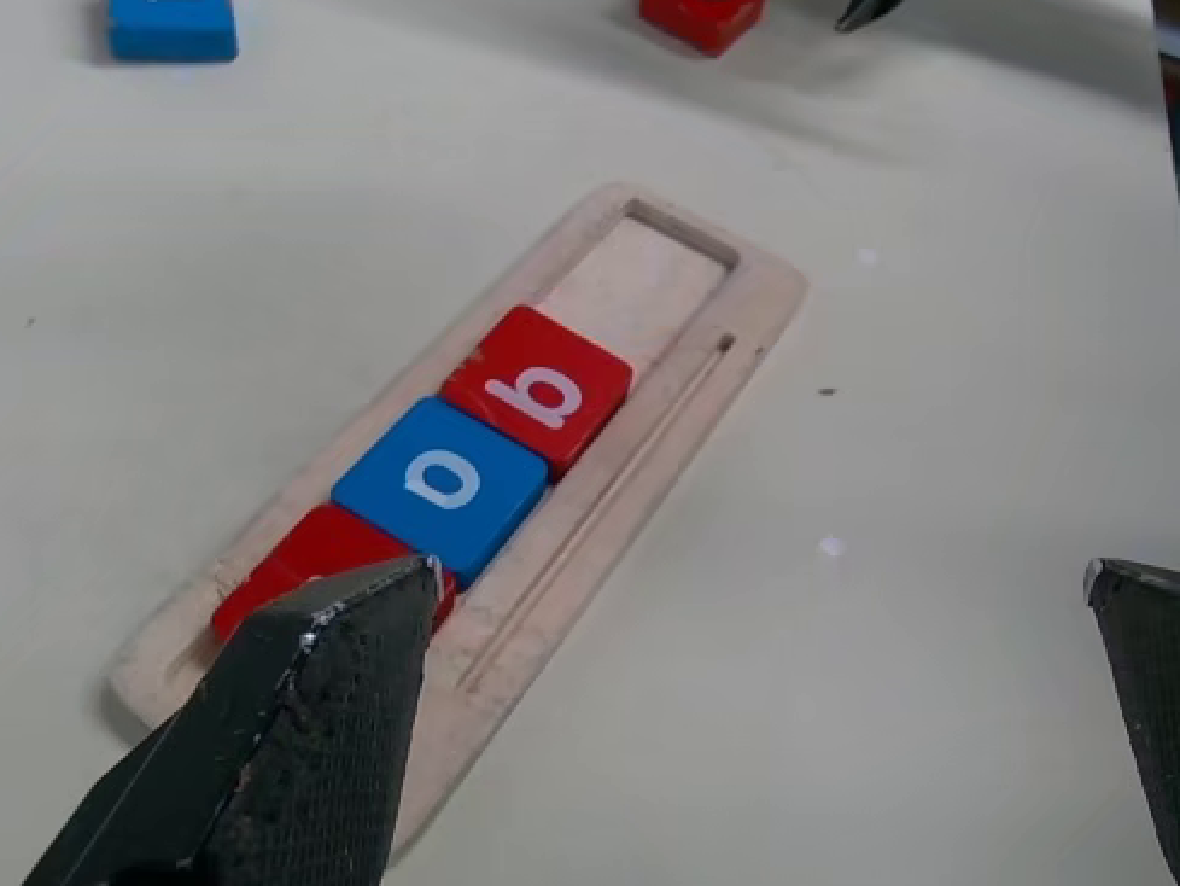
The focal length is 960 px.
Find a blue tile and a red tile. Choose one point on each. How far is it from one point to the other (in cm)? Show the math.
Blue tile: at (445, 484), depth ≈ 18.1 cm
Red tile: at (541, 385), depth ≈ 19.7 cm
Gap in the image plane ≈ 2.7 cm
Depth gap = 19.7 − 18.1 = 1.6 cm
Distance = √(gap in the image plane² + depth gap²) = √(2.7² + 1.6²) = 3.1 cm
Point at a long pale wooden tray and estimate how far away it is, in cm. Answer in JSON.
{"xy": [691, 302], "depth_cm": 22.7}
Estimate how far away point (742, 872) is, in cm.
16.1
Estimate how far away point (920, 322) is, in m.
0.24
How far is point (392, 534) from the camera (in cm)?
17.3
